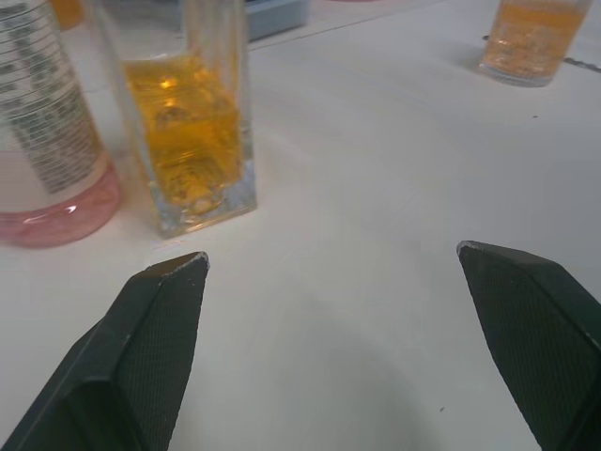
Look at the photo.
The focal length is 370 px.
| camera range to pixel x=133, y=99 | 159 millimetres |
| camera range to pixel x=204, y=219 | 187 millimetres |
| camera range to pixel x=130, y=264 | 168 millimetres |
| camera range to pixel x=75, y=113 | 152 millimetres |
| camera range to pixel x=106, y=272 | 164 millimetres |
